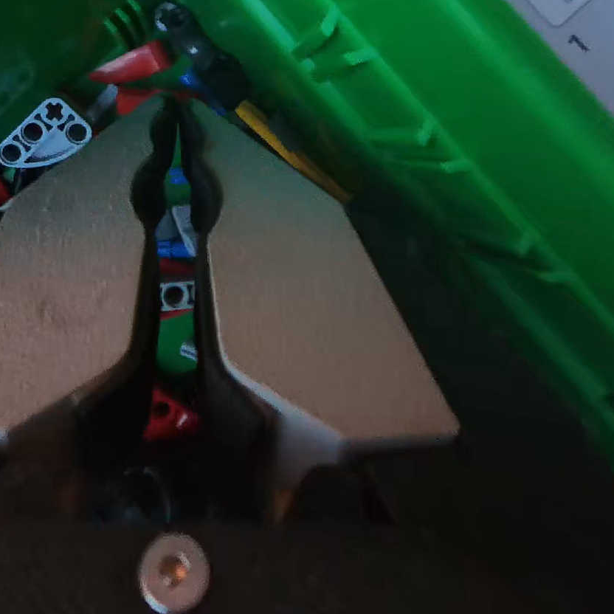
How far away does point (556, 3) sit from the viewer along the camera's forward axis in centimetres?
16.7

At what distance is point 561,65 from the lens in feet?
0.237

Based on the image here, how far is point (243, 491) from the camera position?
0.160 metres

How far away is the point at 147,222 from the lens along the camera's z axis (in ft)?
0.353

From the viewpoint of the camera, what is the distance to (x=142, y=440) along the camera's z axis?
0.150m
